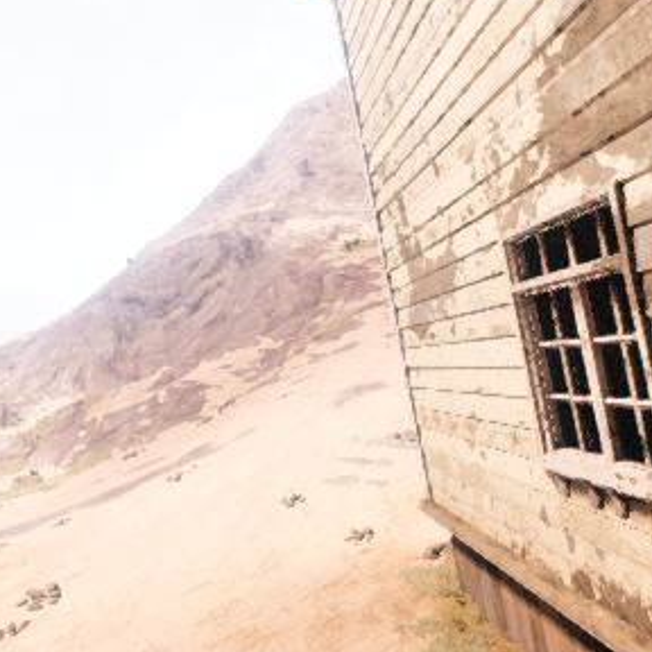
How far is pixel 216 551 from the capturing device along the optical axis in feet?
35.9

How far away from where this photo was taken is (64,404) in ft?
105

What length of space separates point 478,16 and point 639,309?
225cm

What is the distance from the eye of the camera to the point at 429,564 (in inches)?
368

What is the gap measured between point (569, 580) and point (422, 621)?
276cm

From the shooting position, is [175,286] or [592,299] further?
[175,286]

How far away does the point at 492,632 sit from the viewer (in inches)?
272

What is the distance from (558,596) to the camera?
495 centimetres

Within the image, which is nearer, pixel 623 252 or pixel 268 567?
pixel 623 252

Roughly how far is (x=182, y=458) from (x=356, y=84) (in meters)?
11.2

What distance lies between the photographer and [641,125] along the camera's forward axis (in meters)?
3.40

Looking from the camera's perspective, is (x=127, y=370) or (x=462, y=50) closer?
(x=462, y=50)

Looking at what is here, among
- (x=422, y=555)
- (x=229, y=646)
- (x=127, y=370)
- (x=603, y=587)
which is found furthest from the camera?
(x=127, y=370)

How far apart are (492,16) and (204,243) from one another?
32900 millimetres

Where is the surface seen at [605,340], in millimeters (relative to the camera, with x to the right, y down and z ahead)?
(1435, 81, 4101)

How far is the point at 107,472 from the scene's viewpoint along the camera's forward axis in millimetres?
20226

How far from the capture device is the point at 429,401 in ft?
24.7

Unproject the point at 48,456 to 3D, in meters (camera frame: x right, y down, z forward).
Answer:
(-10.43, 4.88, 25.77)

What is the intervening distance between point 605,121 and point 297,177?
4256 centimetres

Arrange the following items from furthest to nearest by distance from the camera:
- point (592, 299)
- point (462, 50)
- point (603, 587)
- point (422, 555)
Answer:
point (422, 555)
point (462, 50)
point (603, 587)
point (592, 299)

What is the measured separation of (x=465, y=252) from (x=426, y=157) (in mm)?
993

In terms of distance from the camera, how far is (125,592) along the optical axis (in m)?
9.76

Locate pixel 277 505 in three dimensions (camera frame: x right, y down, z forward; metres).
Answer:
(-0.91, 3.11, 12.47)
